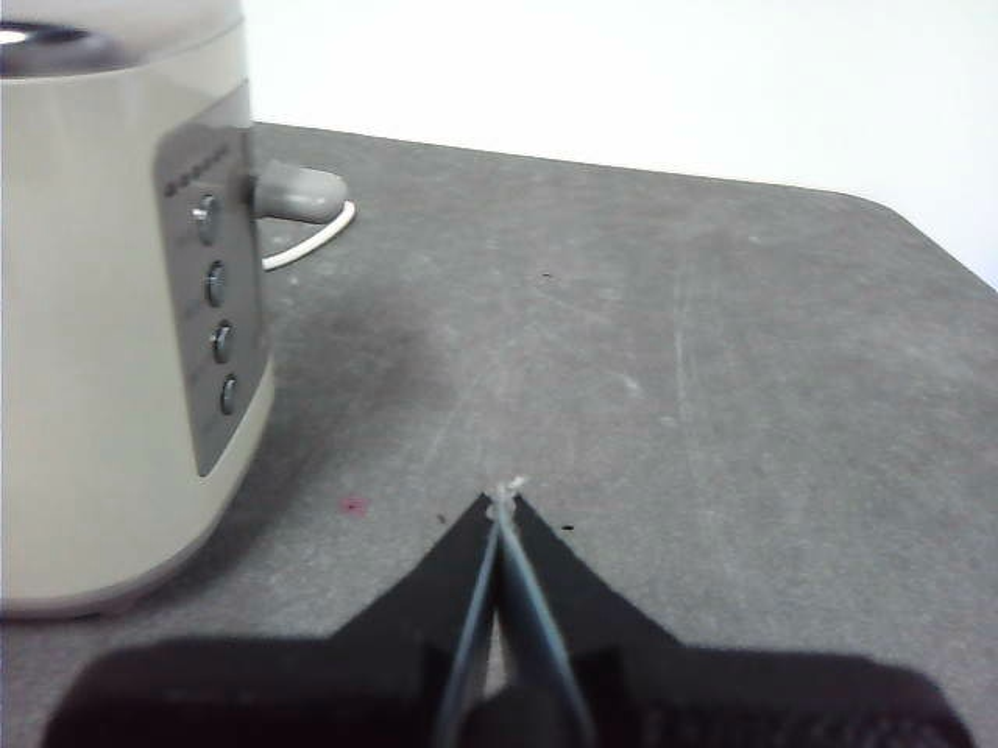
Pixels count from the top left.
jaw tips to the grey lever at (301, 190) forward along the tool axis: 5 inches.
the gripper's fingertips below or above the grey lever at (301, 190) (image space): Below.
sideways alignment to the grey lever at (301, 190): 3 inches to the left.
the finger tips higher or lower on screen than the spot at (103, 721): Higher.
